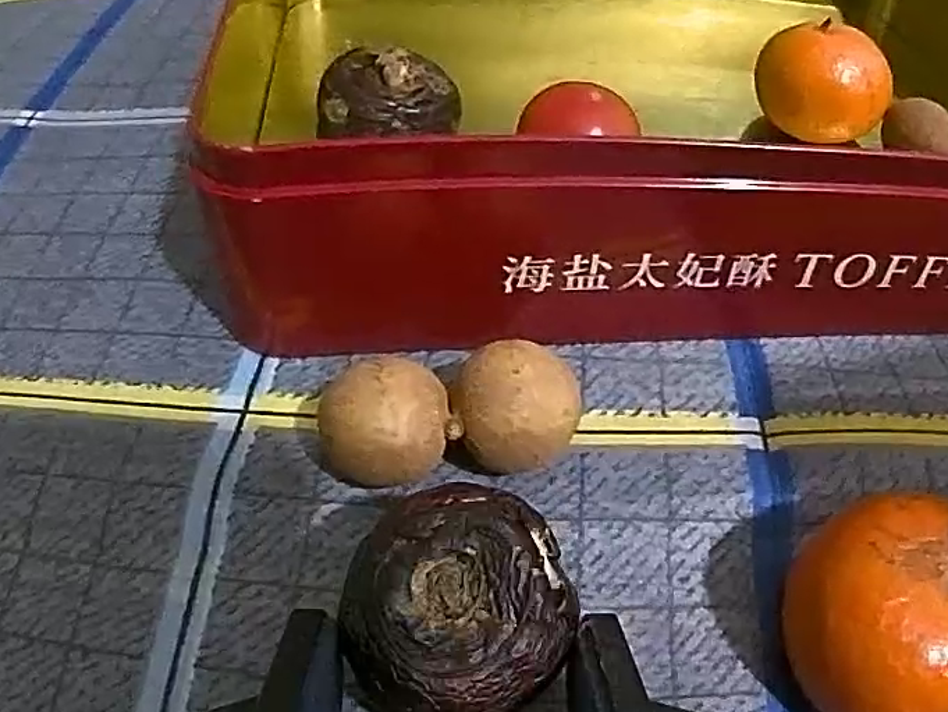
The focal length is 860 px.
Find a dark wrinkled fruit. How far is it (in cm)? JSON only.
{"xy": [457, 616], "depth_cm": 11.2}
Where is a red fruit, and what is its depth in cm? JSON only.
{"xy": [572, 107], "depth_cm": 19.1}
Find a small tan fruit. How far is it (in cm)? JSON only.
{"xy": [518, 403], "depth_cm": 14.7}
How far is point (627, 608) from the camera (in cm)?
14.3
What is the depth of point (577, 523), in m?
0.153
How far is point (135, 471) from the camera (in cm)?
16.1
